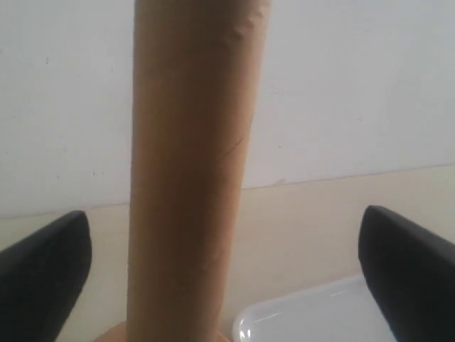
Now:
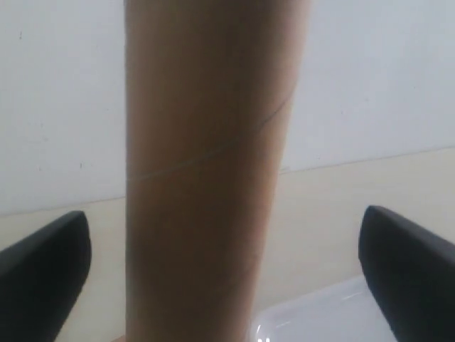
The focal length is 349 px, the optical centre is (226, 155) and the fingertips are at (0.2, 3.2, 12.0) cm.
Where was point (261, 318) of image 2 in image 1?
[245, 313]
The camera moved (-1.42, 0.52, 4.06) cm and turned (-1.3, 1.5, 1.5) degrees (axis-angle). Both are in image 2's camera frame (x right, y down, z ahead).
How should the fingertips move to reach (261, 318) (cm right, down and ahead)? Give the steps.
In image 1: (245, 313)
Lens distortion: small
Without the rotation = (245, 313) rotated by (1.3, -1.5, -1.5) degrees = (240, 303)
Parallax in x = 240 - 261 = -21 px
Pixels from centre = 240 - 226 = 14 px
Depth = (focal length · move right - pixels from centre · move ahead) / parallax = (349 · (-1.42) - 14 · 4.06) / (-21) = (-495.58 - 56.84) / (-21) = -552.42 / (-21) = 26.3 cm
Right of the camera = (x - centre x) · depth / focal length = (261 - 226) · 26.3 / 349 = 2.6 cm
Down from the camera = (y - centre y) · depth / focal length = (318 - 155) · 26.3 / 349 = 12.3 cm
Offset = (right, down, depth) - fingertips = (2.6, 12.3, 26.3) - (0.2, 3.2, 12.0) = (2.4, 9.1, 14.3) cm
Between the fingers? no
